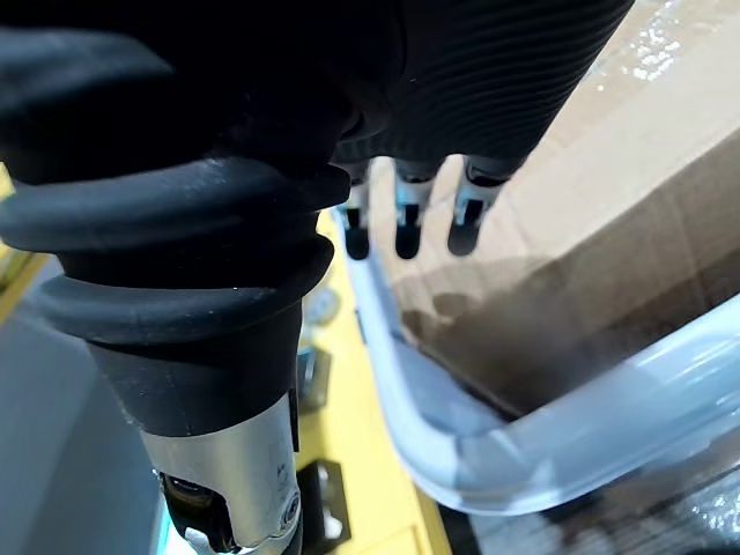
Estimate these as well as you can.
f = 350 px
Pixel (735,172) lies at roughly 118 millimetres from the camera.
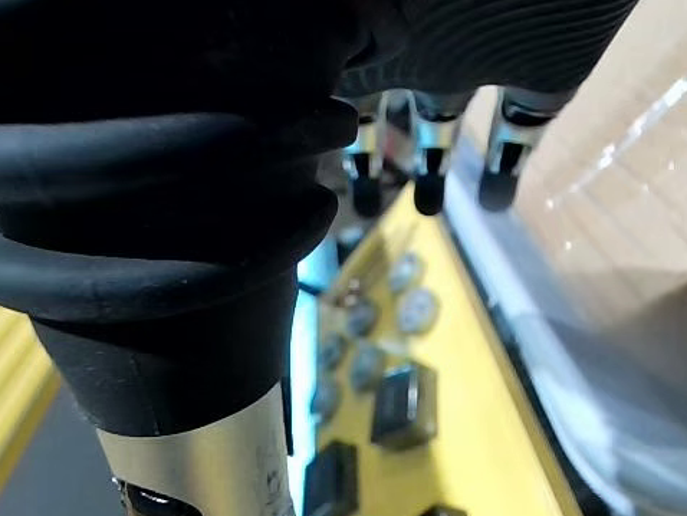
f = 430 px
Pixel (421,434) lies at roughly 589 millimetres from the camera.
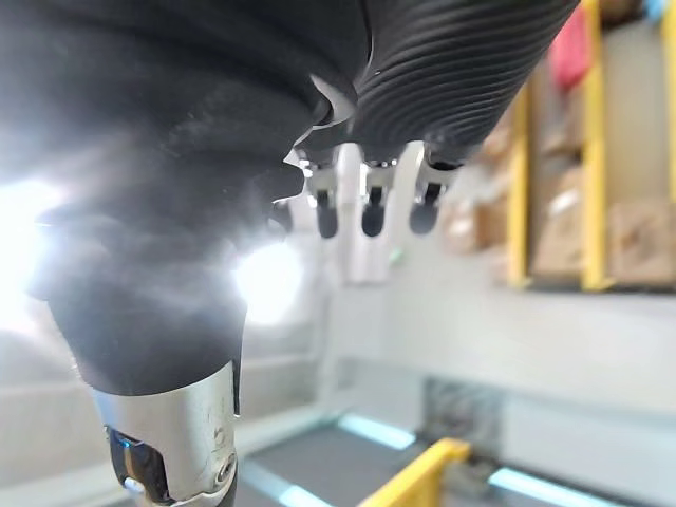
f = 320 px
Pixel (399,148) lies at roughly 97 millimetres from the camera.
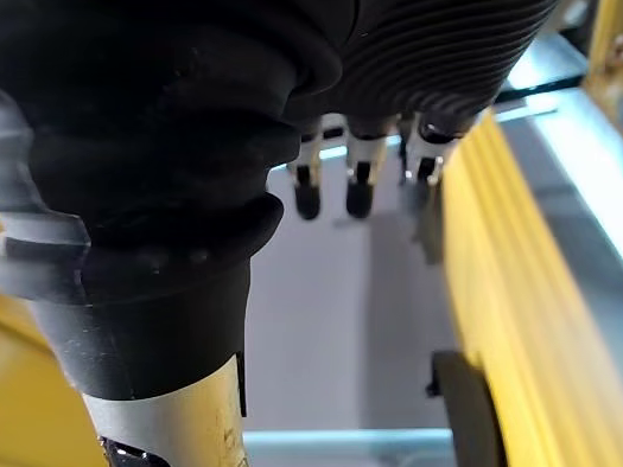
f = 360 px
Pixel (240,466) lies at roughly 86 millimetres from the camera.
